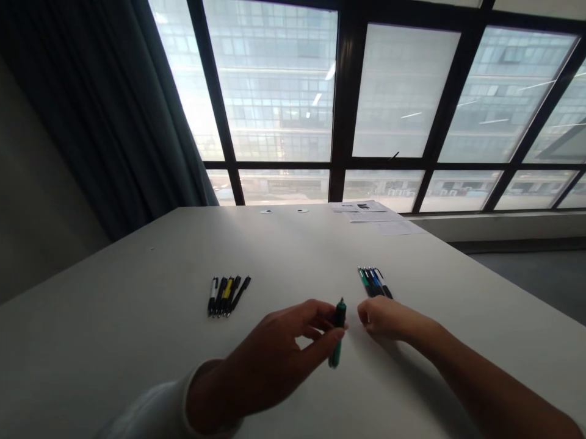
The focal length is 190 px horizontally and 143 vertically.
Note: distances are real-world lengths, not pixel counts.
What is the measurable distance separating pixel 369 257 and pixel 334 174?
1071 millimetres

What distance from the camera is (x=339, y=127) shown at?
51.13 inches

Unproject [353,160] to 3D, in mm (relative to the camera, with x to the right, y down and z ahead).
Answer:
(491, -630, 1474)

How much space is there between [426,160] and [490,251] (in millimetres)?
1399

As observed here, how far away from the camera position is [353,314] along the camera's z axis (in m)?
0.388

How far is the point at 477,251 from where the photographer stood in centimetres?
168.7

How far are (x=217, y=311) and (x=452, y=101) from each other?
2041 millimetres

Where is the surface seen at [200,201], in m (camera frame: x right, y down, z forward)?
(-0.632, -0.173, 1.442)

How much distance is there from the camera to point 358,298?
421 millimetres

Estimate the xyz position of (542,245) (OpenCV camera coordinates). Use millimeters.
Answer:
(2296, 317, 1451)

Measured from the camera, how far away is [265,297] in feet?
1.556

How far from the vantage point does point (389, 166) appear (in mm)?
1485

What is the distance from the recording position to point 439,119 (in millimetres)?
1269

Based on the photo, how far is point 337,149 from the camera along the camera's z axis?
1385mm

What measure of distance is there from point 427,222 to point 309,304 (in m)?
1.959

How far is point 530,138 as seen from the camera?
1.328 meters

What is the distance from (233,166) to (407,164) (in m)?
1.393
